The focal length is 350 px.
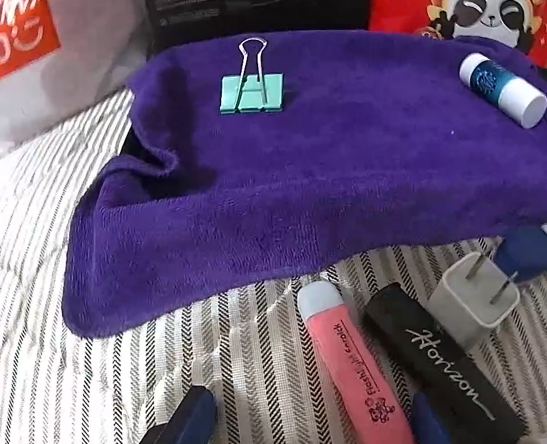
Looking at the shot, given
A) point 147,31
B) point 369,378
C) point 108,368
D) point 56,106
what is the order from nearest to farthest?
point 369,378 → point 108,368 → point 56,106 → point 147,31

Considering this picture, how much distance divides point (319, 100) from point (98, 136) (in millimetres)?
172

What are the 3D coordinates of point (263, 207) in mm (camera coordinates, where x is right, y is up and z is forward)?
(-4, 5, 128)

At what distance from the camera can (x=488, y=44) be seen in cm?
26.9

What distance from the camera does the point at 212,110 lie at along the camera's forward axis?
24.0 cm

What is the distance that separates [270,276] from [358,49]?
0.23 m

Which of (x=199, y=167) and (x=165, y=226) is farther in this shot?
(x=199, y=167)

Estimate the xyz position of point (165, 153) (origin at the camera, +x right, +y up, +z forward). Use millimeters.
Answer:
(-52, 35, 164)

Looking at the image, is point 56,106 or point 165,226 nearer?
point 165,226

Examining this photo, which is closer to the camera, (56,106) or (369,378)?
(369,378)

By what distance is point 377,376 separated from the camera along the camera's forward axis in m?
0.10

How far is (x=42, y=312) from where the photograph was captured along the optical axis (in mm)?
147

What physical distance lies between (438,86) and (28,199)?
33.2 centimetres

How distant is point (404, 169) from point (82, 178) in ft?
0.68

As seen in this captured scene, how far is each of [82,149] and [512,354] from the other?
306mm

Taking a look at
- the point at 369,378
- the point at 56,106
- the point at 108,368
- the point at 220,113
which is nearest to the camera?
the point at 369,378

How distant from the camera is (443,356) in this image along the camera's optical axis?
0.349 feet

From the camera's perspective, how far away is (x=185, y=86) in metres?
0.25

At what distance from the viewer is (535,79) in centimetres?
24.3

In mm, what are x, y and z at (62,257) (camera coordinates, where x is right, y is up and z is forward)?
(-118, -13, 170)

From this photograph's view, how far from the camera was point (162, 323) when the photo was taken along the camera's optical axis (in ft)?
0.45

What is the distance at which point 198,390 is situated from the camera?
4.13 inches

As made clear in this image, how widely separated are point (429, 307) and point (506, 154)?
14.8cm
